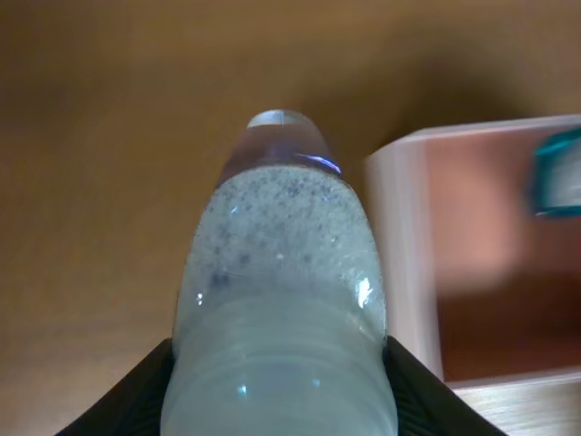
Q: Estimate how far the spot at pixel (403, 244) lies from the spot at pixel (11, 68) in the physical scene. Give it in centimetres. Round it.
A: Straight line: 39cm.
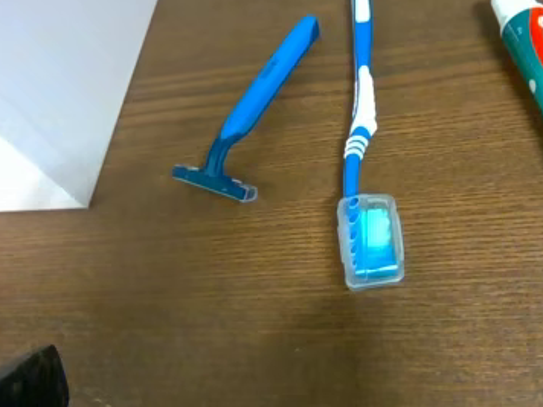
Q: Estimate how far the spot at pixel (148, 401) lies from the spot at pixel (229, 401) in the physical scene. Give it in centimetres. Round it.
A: Straight line: 3cm.
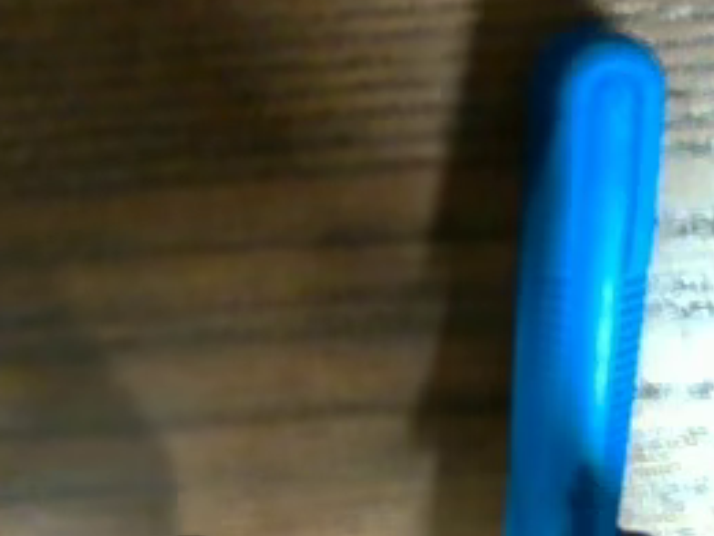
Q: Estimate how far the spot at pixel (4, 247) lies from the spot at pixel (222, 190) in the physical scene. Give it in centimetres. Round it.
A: Straight line: 2cm.
